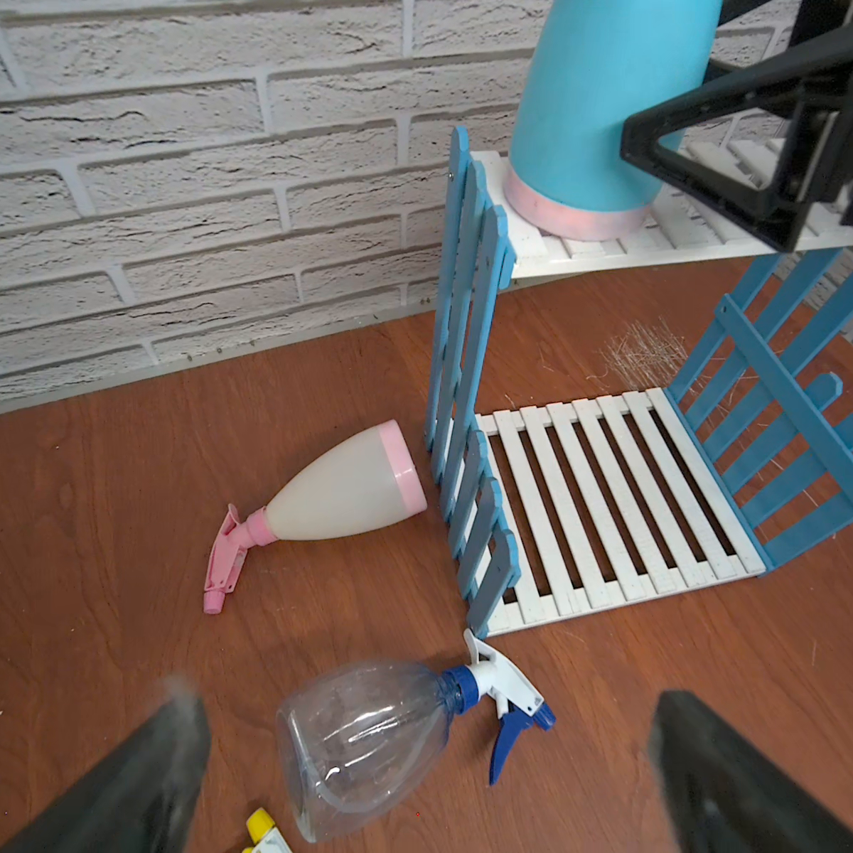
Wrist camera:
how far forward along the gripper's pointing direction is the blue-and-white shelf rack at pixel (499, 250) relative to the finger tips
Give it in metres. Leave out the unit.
0.196
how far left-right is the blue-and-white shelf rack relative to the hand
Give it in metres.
right by 0.033
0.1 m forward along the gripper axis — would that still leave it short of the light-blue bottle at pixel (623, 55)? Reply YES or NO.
YES
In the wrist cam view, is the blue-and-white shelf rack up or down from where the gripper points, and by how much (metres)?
up by 0.059
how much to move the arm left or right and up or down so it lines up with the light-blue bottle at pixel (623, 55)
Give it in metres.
right by 0.079, up by 0.132
